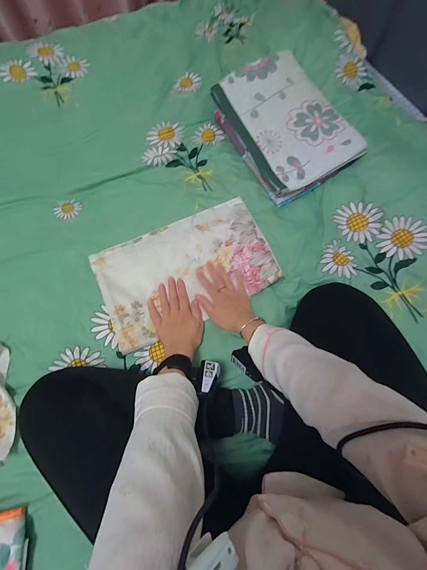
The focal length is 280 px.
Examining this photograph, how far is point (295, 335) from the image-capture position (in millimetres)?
472

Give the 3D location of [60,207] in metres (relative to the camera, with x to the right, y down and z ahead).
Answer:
(-0.363, -0.184, 0.662)

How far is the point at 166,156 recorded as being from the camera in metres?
0.703

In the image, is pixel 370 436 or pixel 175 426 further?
pixel 175 426

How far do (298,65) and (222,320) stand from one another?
0.691 meters

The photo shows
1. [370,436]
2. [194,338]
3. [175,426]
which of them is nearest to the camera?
[370,436]

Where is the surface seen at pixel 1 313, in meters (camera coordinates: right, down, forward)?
(-0.420, 0.056, 0.551)

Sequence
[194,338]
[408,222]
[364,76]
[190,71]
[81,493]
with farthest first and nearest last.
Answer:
1. [190,71]
2. [364,76]
3. [408,222]
4. [194,338]
5. [81,493]

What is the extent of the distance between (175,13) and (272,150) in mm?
661

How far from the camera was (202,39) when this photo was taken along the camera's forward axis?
2.922ft

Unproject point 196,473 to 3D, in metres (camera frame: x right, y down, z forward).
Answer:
(-0.019, 0.216, 0.319)

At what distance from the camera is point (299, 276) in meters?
0.620

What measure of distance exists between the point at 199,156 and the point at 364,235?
0.454 m

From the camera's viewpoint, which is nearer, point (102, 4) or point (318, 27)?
point (318, 27)

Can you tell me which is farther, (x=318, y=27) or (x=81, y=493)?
(x=318, y=27)

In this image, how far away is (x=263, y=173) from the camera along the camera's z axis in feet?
2.228

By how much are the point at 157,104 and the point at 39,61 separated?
390 millimetres

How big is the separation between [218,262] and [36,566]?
1.935 ft

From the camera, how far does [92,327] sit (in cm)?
56.2

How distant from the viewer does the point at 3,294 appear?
1.849 feet

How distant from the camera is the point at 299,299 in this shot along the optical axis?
59.5cm

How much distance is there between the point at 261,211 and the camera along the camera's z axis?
2.204ft

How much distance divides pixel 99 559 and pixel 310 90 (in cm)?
92.5
